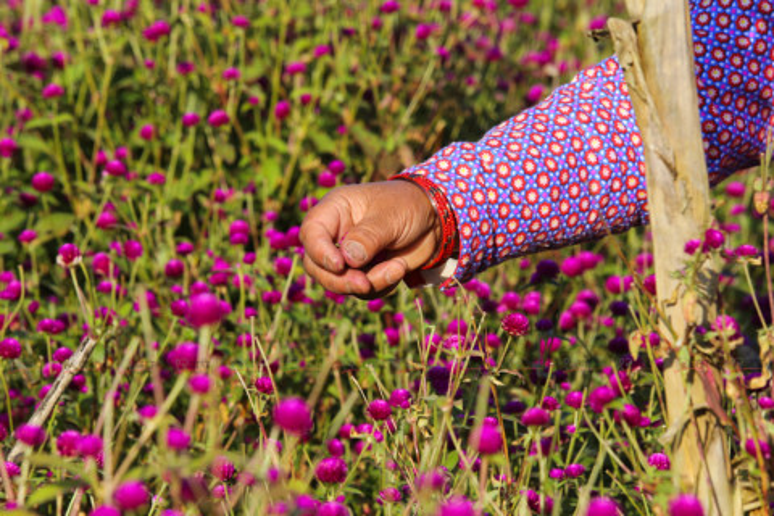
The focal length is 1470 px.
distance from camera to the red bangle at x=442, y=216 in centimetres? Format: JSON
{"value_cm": 103.3}
